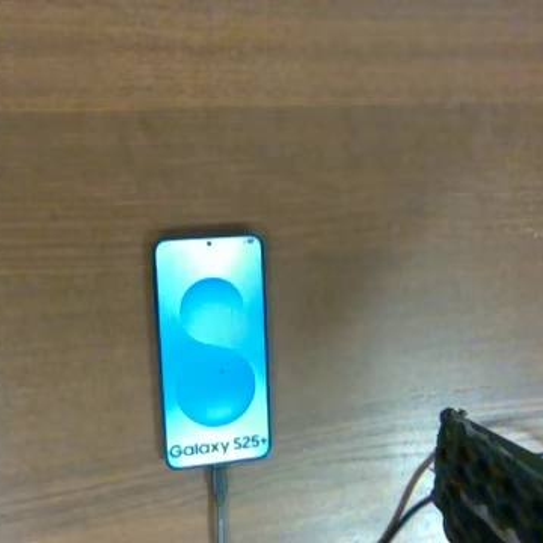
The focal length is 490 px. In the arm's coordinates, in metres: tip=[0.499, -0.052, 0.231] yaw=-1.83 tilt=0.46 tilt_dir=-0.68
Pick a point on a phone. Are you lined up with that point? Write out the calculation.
Phone: at (208, 269)
Where the gripper would land: (134, 309)
Offset right in the picture ≈ 0.049 m
Offset up in the picture ≈ 0.027 m
Picture right, in the arm's axes = (cos(yaw), sin(yaw)) = (cos(-1.83), sin(-1.83)) = (-0.256, -0.967)
Picture up, in the arm's axes = (-sin(yaw), cos(yaw)) = (0.967, -0.256)
Move = offset right × picture right + offset up × picture up = 0.049 × (-0.256, -0.967) + 0.027 × (0.967, -0.256) = (0.014, -0.054) m
Target = tip + move = (0.499, -0.052) + (0.014, -0.054) = (0.513, -0.106) m
Length of the move = √(0.014² + (-0.054)²) = 0.056 m
Lined up (within 0.02 m)? 0.056 ≥ 0.02, so no
